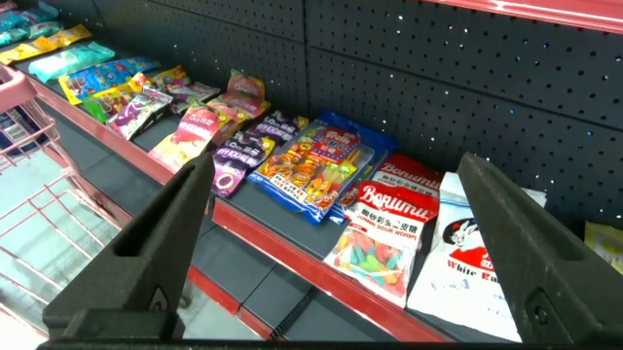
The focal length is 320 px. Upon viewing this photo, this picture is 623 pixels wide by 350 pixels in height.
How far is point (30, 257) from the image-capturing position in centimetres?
108.8

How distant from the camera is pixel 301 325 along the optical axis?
31.86 inches

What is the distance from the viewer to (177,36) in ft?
2.780

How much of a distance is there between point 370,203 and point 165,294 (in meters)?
0.439

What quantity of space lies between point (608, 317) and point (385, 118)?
1.915 ft

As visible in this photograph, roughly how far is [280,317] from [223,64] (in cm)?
66.8

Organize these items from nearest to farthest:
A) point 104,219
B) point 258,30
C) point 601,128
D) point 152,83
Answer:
point 601,128
point 258,30
point 152,83
point 104,219

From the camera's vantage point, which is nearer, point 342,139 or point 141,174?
point 342,139

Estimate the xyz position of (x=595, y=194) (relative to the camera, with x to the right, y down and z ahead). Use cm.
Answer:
(43.8, 2.8, 49.2)

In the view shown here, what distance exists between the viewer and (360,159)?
58.8 centimetres

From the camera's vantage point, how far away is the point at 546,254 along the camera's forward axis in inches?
3.11

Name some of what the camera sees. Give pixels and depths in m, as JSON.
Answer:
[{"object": "candy bags", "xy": [316, 166], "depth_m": 0.575}]

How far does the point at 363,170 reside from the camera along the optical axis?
22.76 inches

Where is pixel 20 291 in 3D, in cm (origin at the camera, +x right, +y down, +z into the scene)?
(-91.5, 36.1, 100.2)

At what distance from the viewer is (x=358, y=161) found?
0.584m

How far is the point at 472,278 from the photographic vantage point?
42.7cm

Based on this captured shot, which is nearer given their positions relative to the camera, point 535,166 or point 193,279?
point 535,166

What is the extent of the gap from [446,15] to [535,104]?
7.24 inches
